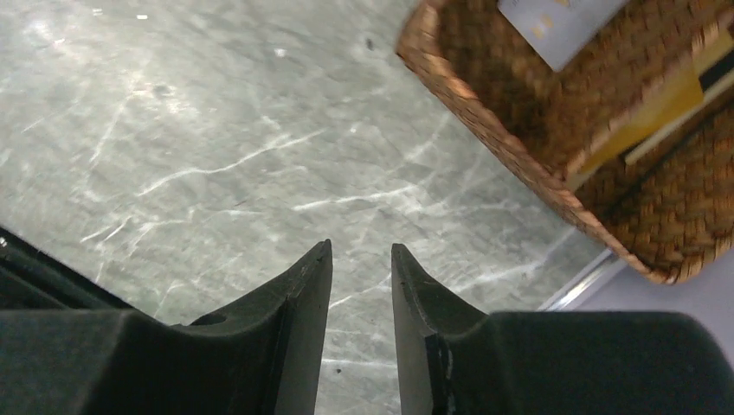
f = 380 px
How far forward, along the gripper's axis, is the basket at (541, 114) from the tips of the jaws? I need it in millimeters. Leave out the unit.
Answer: 105
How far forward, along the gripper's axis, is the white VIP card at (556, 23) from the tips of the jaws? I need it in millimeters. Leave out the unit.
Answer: 139
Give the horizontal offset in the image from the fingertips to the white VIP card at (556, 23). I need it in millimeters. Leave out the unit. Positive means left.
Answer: -112
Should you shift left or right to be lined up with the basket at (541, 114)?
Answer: right
